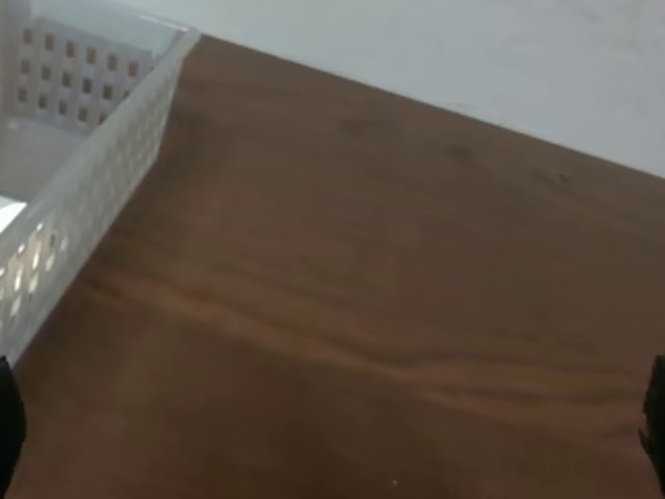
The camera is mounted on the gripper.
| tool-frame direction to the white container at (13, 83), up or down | down |
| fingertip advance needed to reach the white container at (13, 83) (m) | 0.325 |
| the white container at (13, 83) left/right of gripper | left |
